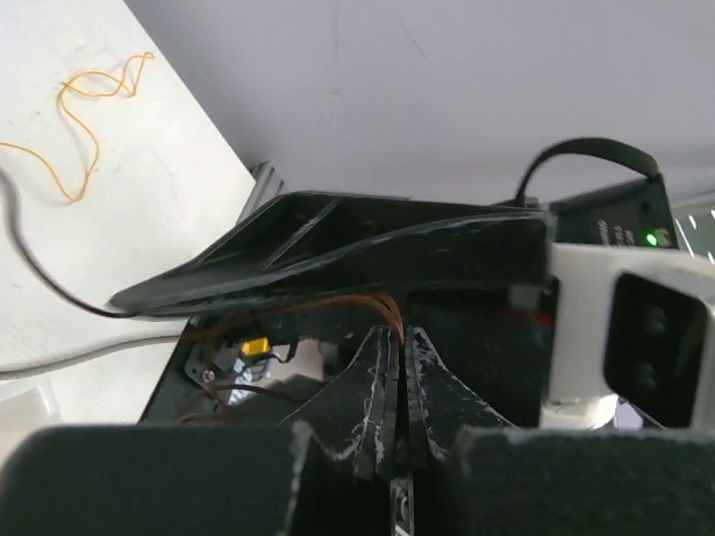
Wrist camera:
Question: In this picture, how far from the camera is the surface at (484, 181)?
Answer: approx. 32.6 inches

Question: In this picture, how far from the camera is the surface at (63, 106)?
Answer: approx. 21.2 inches

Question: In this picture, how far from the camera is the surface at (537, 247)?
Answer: approx. 5.7 inches

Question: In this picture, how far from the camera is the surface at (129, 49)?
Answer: approx. 25.2 inches

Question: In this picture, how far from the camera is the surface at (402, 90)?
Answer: approx. 29.0 inches

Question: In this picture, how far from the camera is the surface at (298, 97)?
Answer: approx. 30.3 inches

